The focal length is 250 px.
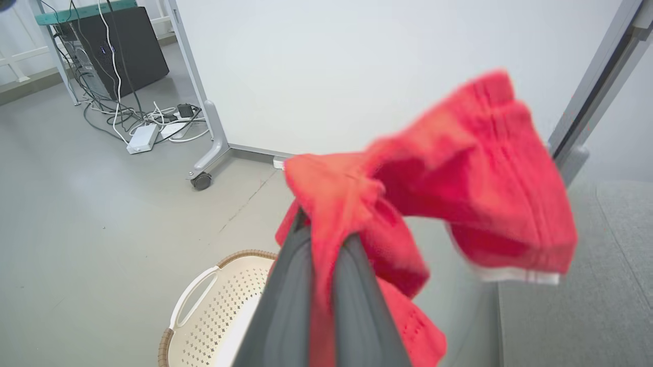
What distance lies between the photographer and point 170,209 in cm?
79.1

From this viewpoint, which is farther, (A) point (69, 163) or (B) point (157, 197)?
(A) point (69, 163)

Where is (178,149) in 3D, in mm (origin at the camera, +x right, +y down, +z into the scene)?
(-625, -144, 1060)

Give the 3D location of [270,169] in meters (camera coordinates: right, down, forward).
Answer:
(-0.197, -0.046, 0.915)

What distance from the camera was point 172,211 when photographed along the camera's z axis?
783 mm

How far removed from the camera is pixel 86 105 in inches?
59.67

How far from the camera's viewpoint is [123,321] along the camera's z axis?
1.749 feet

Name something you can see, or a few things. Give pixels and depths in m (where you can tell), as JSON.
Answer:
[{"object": "basket", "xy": [214, 306], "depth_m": 0.456}, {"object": "power strip", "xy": [142, 138], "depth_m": 1.099}, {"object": "red fabric", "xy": [458, 168]}, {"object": "black computer tower", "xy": [142, 51], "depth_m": 1.679}]

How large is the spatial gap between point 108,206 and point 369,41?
3.139 feet

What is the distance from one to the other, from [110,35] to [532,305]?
2.073 metres

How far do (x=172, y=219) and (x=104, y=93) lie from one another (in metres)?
1.286

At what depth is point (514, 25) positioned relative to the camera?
17.77 inches

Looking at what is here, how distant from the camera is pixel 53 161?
3.445 feet

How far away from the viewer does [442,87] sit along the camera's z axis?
0.565 meters

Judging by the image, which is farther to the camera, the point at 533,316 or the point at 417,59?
the point at 417,59

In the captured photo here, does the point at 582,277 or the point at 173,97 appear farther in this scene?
the point at 173,97

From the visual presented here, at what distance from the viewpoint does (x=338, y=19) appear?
54.8cm

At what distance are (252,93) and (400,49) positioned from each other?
0.441 meters
